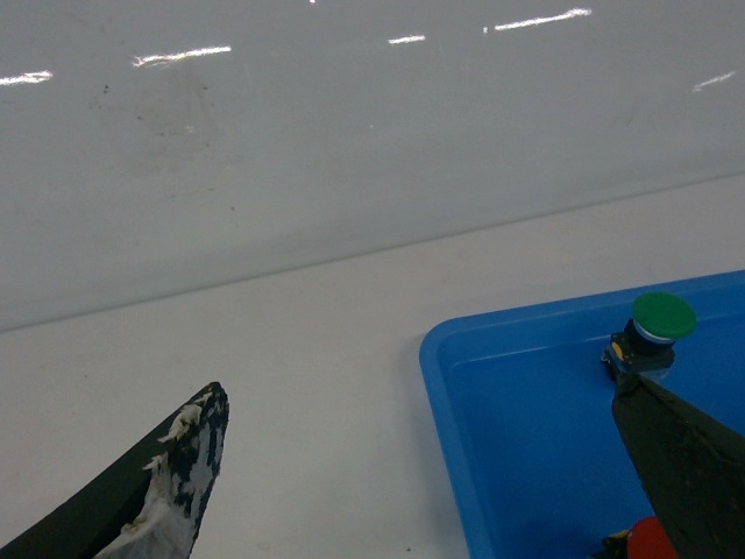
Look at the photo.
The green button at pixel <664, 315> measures 3.8 centimetres across.
